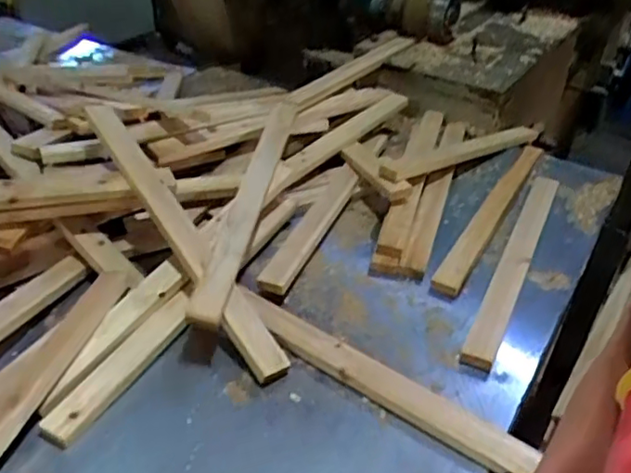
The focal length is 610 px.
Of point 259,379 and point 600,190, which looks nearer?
point 259,379

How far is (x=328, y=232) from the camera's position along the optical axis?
1.010 metres

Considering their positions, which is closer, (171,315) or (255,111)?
(171,315)

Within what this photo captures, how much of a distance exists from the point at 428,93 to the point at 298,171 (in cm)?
37.2

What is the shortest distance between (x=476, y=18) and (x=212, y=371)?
4.152 feet

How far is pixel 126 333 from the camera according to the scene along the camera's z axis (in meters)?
0.776

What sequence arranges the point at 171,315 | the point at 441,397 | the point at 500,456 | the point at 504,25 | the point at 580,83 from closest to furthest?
the point at 500,456 → the point at 441,397 → the point at 171,315 → the point at 504,25 → the point at 580,83

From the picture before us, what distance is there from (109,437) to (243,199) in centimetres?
42.0

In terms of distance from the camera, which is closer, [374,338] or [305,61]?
[374,338]

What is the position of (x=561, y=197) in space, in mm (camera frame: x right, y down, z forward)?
(450, -72, 1114)

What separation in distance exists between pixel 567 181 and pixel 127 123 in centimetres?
81.6

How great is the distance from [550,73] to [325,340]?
1.148m

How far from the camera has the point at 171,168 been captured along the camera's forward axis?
1.011 meters

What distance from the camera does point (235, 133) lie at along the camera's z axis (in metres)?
1.076

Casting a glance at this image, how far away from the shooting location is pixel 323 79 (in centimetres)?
122.8

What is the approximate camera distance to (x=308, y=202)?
1.043 metres

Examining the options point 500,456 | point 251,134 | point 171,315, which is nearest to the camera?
point 500,456

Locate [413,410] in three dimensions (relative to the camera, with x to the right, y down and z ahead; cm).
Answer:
(11.4, 20.3, 71.1)

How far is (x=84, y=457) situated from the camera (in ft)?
2.119

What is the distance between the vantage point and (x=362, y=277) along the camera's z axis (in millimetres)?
919

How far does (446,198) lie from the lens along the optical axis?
1.113 metres

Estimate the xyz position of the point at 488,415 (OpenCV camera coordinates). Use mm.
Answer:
(199, 207, 702)

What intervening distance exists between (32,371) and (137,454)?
0.174 metres
